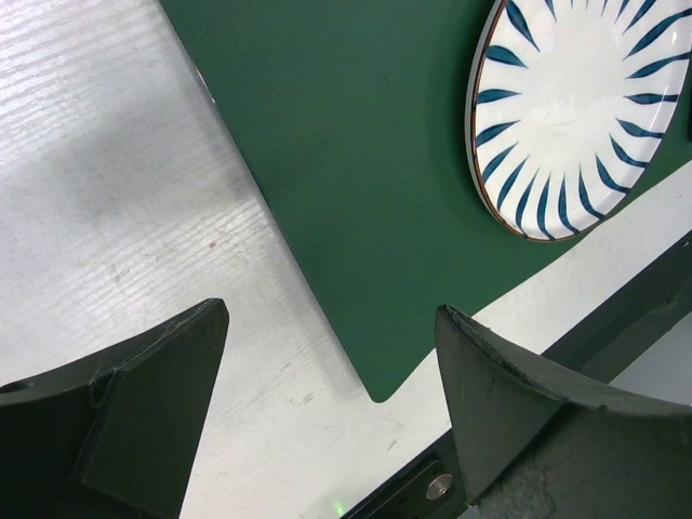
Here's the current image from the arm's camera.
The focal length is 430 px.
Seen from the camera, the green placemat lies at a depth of 22.2 cm.
